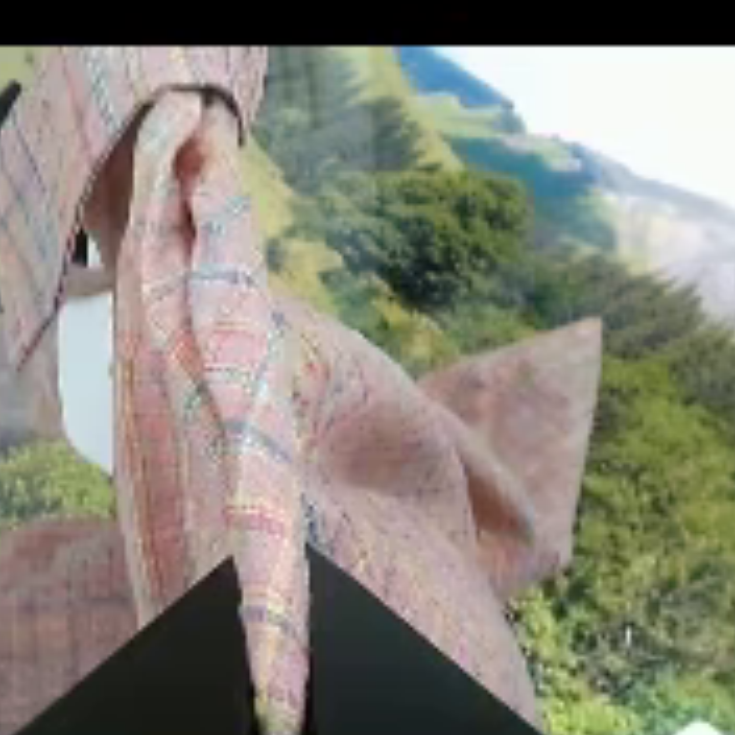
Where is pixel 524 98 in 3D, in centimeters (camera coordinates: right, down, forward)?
(11.9, -20.7, 77.7)

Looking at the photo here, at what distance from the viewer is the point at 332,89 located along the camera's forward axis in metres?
0.803

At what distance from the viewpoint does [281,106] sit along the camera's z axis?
0.788 meters

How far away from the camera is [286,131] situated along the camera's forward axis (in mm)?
767

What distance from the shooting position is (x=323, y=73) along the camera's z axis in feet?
2.687

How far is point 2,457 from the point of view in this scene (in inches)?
22.13

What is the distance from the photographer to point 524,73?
79.6 centimetres

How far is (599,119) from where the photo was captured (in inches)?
29.59

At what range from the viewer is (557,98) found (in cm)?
77.4

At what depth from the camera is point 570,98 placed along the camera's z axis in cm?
77.2
